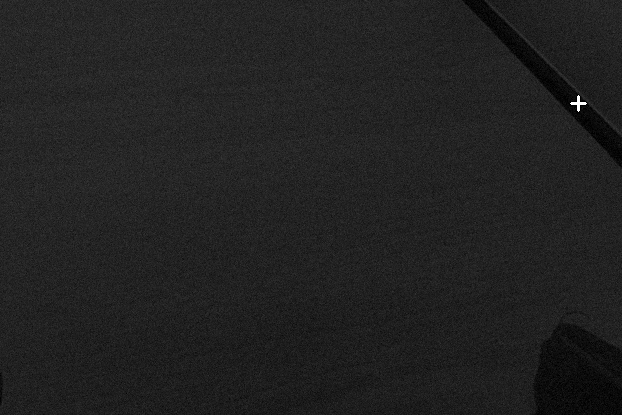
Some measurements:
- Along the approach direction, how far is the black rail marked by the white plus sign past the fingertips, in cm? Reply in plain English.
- Around 30.8 cm to go.
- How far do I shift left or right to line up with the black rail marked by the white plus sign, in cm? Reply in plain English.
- Maybe 22.1 cm to the right.
